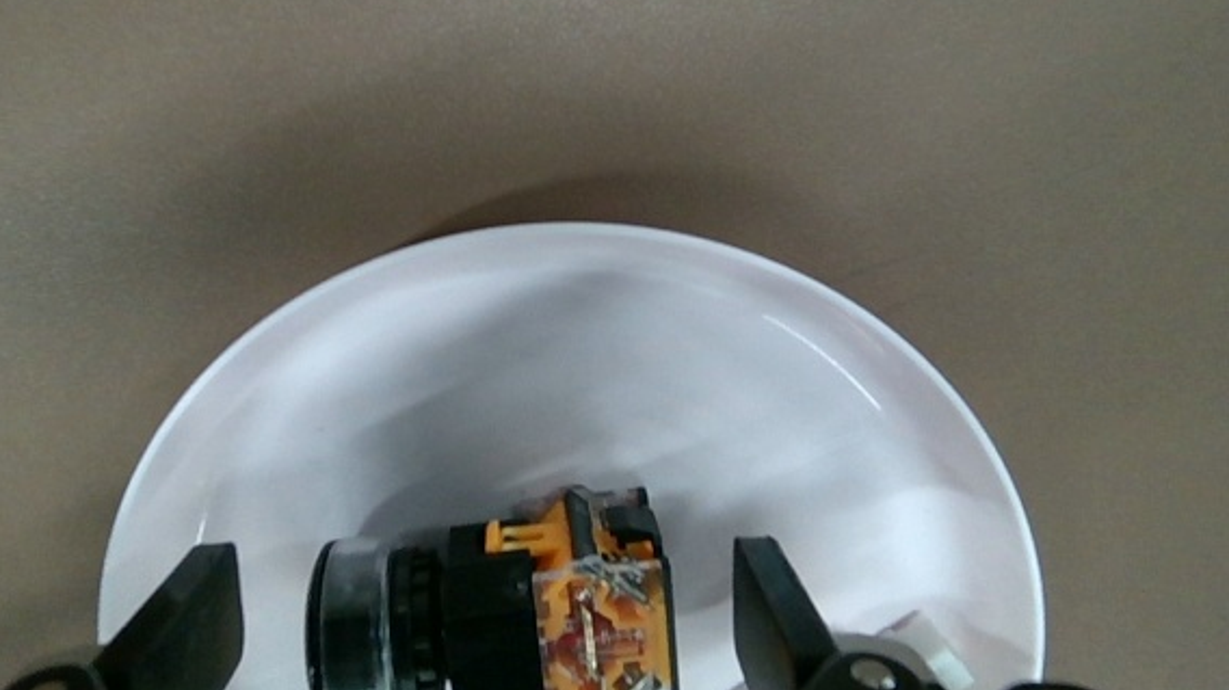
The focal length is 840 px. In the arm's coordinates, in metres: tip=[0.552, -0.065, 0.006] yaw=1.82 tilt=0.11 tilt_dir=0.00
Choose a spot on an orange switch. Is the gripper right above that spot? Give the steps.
Orange switch: at (494, 643)
Spot straight below the gripper: (486, 554)
Offset right in the image ≈ 0.002 m
Offset up in the image ≈ -0.008 m
Image right, in the arm's axes = (cos(yaw), sin(yaw)) = (cos(1.82), sin(1.82)) = (-0.247, 0.969)
Image up, in the arm's axes = (-sin(yaw), cos(yaw)) = (-0.969, -0.247)
Move = offset right * image right + offset up * image up = 0.002 * (-0.247, 0.969) + (-0.008) * (-0.969, -0.247) = (0.007, 0.004) m
New position = tip + move = (0.552, -0.065) + (0.007, 0.004) = (0.559, -0.061) m
Distance to move = sqrt(0.007^2 + 0.004^2) = 0.008 m
Lined up (within 0.02 m)? 0.008 < 0.02, so yes
